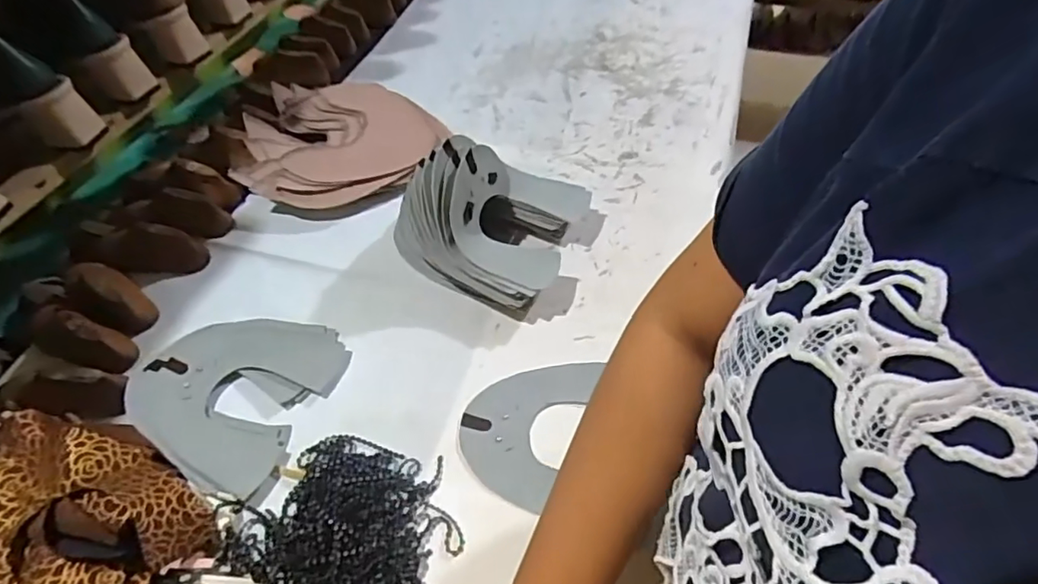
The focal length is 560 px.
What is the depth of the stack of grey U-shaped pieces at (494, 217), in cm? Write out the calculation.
Edge pixels: (417, 164), (590, 245)
True size ≈ 19.5 cm
Size in the image = √((590 − 417)² + (245 − 164)²) = 191 px
Depth = focal length × true size ÷ size in the image = 560 × 19.5 ÷ 191 = 57.2 cm
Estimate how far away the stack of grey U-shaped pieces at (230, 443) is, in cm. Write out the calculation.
Edge pixels: (302, 323), (200, 488)
True size ≈ 18.3 cm
Size in the image = √((302 − 200)² + (488 − 323)²) = 194 px
Depth = focal length × true size ÷ size in the image = 560 × 18.3 ÷ 194 = 52.8 cm
